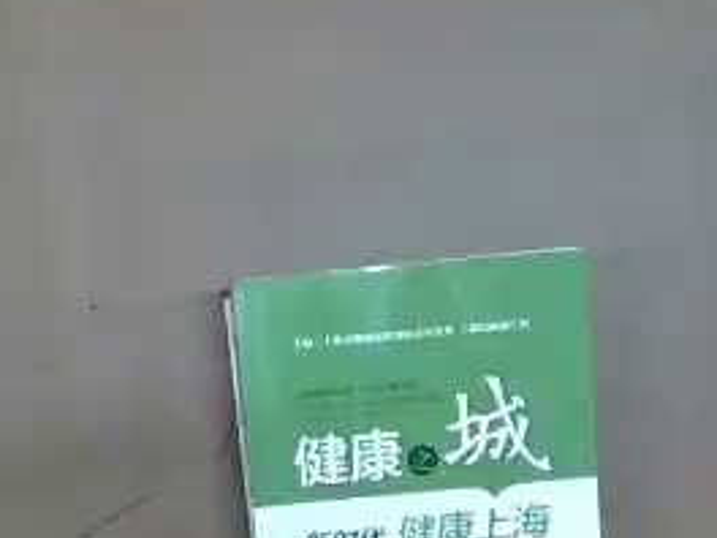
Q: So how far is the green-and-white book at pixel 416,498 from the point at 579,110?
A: approximately 22.1 centimetres
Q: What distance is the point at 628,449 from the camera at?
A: approximately 57.0 centimetres
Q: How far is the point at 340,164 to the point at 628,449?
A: approximately 21.5 centimetres
